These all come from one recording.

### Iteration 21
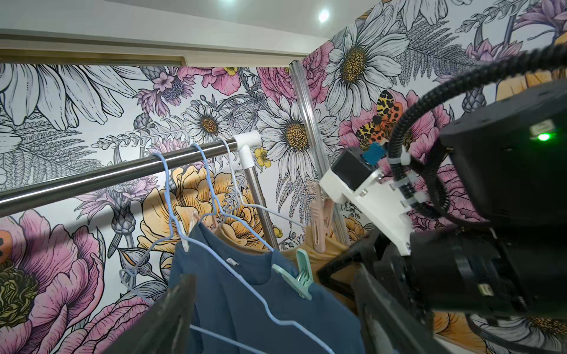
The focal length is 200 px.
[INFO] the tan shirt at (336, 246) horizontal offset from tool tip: Right 6.5 centimetres.
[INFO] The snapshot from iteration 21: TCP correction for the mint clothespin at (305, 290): Right 2.9 centimetres, down 10.9 centimetres.

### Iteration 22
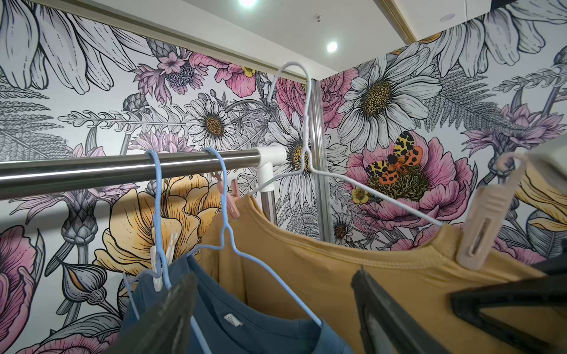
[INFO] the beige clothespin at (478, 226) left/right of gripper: Right.
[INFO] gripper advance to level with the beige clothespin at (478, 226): 4.2 centimetres.

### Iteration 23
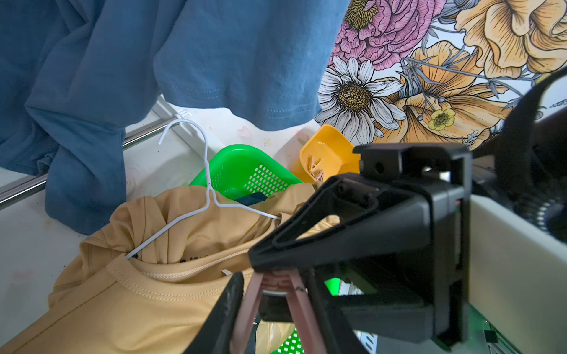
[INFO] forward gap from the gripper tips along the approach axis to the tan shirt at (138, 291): 4.9 centimetres.
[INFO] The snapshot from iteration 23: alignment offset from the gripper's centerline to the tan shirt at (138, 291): Left 12.3 centimetres, down 8.0 centimetres.
